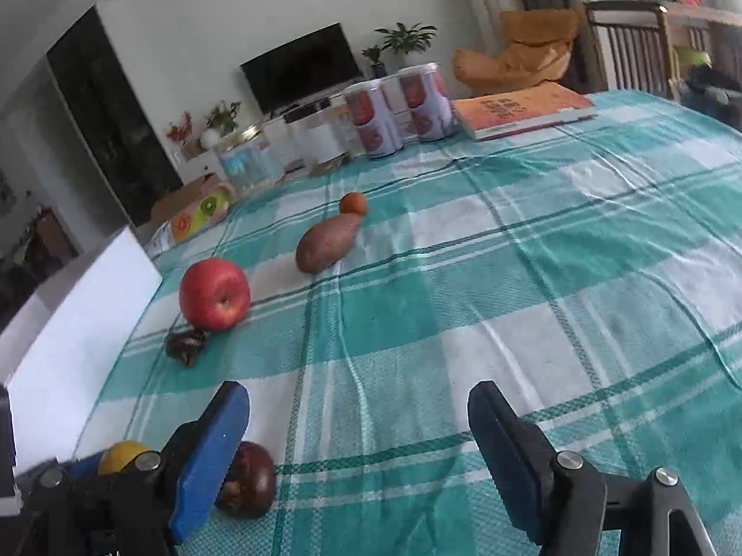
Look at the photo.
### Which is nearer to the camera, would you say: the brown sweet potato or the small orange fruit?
Out of the brown sweet potato and the small orange fruit, closest to the camera is the brown sweet potato.

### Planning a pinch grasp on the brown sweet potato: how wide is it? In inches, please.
The brown sweet potato measures 1.6 inches across.

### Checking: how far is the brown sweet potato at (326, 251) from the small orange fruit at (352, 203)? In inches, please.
Between the brown sweet potato and the small orange fruit, the distance is 3.8 inches.

